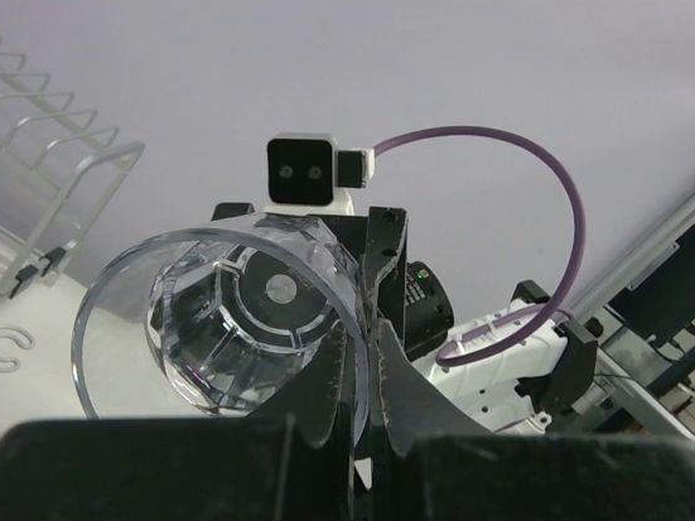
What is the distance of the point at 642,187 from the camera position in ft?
2.466

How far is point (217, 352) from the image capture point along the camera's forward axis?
191 millimetres

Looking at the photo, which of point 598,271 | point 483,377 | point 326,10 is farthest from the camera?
point 598,271

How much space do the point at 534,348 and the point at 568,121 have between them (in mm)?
415

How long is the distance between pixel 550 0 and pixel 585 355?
0.477 m

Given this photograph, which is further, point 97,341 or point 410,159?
point 410,159

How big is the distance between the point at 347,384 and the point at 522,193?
28.07 inches

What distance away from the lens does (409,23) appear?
2.140 ft

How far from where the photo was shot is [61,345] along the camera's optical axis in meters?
0.582

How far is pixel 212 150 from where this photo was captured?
2.276ft

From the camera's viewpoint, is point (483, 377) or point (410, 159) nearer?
point (483, 377)

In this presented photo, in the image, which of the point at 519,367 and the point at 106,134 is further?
the point at 106,134

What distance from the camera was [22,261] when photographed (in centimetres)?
47.5

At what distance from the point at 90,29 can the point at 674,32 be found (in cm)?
78.4

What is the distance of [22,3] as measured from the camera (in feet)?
2.027

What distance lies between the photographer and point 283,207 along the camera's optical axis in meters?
0.309

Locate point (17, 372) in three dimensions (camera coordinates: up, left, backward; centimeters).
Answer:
(-11.7, 34.4, -51.3)

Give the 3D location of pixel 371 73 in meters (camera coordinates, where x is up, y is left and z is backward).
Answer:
(0.254, -0.033, -0.672)

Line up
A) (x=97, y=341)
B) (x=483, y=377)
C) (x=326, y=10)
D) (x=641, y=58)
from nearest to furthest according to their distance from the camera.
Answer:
(x=97, y=341)
(x=483, y=377)
(x=326, y=10)
(x=641, y=58)

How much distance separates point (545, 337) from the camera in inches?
18.00

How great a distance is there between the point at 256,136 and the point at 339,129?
0.117 m

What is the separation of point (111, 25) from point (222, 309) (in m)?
0.596

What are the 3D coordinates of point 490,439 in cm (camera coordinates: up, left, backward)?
(-1.2, -1.0, -3.3)
